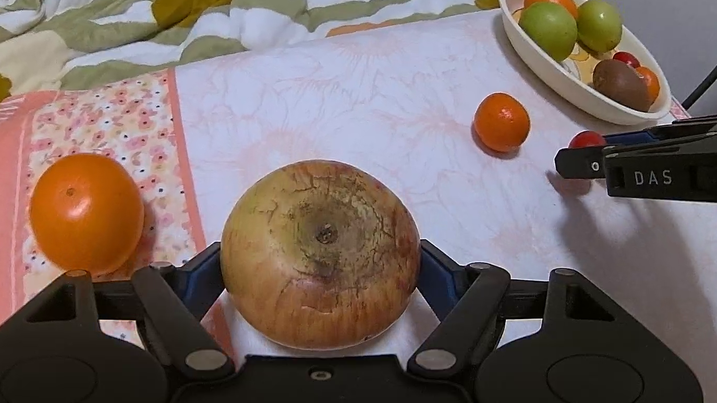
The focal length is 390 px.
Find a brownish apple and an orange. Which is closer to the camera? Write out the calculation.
Brownish apple: at (320, 249), depth ≈ 11.8 cm
Orange: at (86, 205), depth ≈ 14.4 cm
Depths: 11.8 < 14.4
Closer: brownish apple
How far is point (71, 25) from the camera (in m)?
0.534
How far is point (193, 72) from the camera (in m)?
0.253
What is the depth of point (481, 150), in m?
0.234
